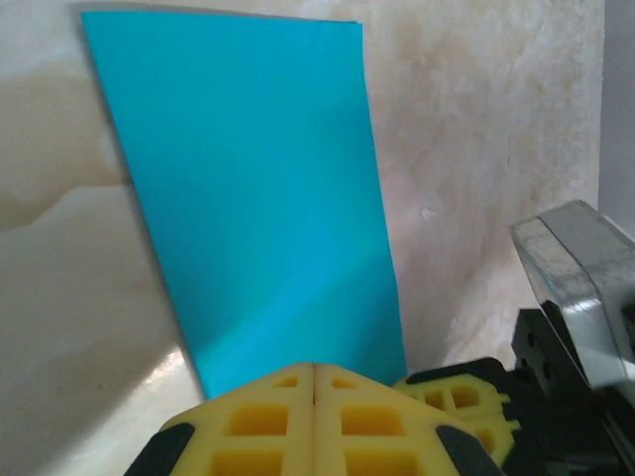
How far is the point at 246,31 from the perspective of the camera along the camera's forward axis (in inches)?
4.33

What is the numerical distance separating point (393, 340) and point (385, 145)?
0.087 metres

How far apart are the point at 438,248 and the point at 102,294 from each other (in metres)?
0.161

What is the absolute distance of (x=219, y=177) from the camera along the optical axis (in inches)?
4.26

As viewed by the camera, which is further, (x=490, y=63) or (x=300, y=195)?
(x=490, y=63)

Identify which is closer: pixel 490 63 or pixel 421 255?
pixel 421 255

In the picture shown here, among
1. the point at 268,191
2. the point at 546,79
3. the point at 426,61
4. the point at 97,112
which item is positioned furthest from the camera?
the point at 546,79

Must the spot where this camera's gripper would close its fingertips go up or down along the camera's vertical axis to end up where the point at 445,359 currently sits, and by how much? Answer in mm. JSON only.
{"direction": "down", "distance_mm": 33}

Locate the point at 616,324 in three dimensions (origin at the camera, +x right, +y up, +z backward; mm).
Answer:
(73, -20, -93)

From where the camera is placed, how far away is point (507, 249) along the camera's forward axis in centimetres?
27.6

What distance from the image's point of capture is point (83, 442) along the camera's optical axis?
0.089 metres

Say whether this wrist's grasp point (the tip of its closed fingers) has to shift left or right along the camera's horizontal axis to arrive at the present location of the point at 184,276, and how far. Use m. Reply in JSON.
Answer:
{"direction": "left", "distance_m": 0.034}

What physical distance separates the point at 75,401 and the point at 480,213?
22.4cm

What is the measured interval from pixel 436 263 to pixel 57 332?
0.169 m

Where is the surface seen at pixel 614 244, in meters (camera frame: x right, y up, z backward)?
(0.080, -0.001, -0.101)

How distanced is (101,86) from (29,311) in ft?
0.165

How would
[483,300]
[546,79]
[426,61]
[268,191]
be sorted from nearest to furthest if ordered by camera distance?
[268,191]
[426,61]
[483,300]
[546,79]

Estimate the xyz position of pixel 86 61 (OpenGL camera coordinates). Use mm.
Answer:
(-48, 39, -83)

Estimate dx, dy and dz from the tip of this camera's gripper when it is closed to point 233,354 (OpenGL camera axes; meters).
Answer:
(-0.024, 0.000, -0.023)

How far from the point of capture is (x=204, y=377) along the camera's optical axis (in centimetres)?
11.0

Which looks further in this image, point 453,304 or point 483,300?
point 483,300

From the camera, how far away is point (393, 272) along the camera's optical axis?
0.174m

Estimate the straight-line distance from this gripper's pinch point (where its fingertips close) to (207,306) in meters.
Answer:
0.037

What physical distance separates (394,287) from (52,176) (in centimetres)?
13.7

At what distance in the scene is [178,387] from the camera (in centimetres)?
10.4

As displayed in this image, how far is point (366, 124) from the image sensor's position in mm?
152

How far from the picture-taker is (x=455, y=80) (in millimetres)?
201
